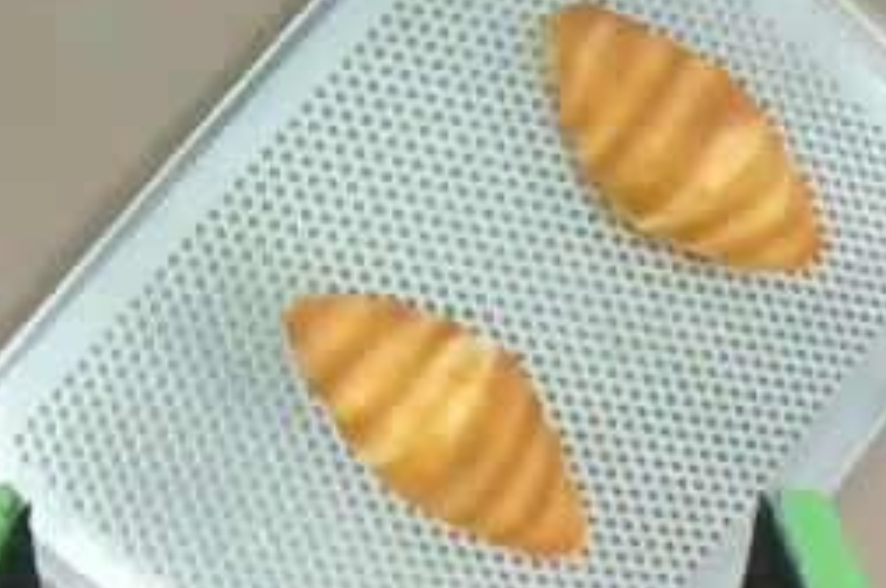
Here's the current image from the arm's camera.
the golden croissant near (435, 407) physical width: 6.5 centimetres
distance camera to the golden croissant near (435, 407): 46.4 centimetres
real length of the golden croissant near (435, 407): 14.0 centimetres
